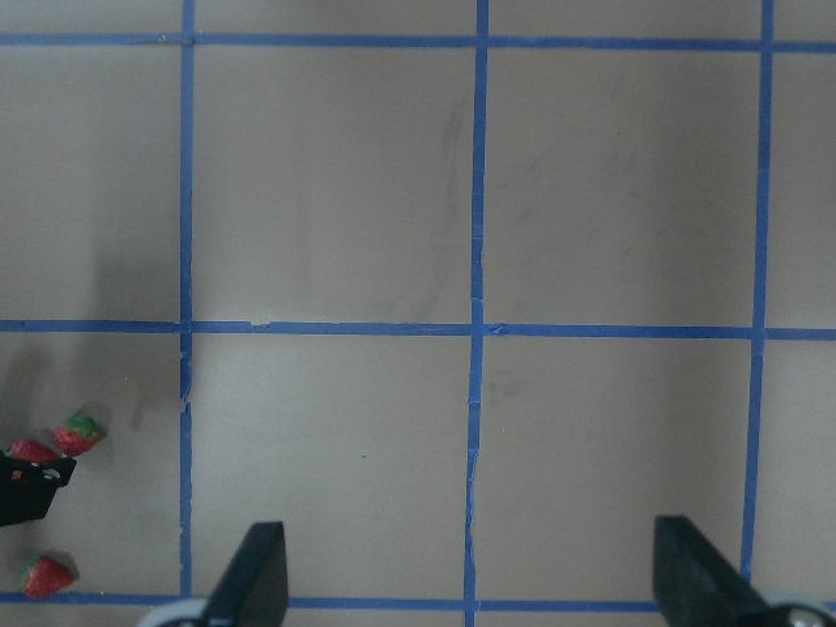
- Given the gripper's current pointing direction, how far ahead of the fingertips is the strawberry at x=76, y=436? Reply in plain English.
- Counting only the direction the gripper points, the strawberry at x=76, y=436 is ahead of the jaw tips by 31.3 centimetres.
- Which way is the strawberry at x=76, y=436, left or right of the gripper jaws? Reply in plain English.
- The strawberry at x=76, y=436 is positioned to the gripper's left.
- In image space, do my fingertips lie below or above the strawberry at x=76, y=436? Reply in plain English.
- In the photo, the fingertips are below the strawberry at x=76, y=436.
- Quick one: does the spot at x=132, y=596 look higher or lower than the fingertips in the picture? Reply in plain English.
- The spot at x=132, y=596 is lower in the picture.
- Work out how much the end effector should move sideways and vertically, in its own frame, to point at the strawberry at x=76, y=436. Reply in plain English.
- To line the gripper up with the strawberry at x=76, y=436 in its own frame, it should move 28.9 centimetres to the left and 7.2 centimetres down.
